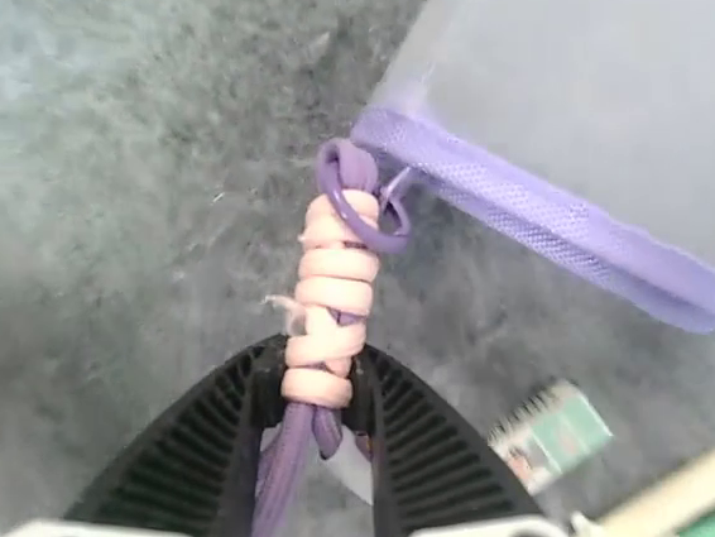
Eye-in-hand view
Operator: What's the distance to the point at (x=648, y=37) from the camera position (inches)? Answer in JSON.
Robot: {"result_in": 6.3}
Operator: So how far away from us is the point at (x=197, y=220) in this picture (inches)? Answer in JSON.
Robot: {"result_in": 6.3}
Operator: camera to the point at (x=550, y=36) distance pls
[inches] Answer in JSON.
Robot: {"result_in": 6.3}
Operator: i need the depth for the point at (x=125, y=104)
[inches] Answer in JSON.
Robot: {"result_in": 6.2}
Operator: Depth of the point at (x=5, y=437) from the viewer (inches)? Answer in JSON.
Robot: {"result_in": 6.5}
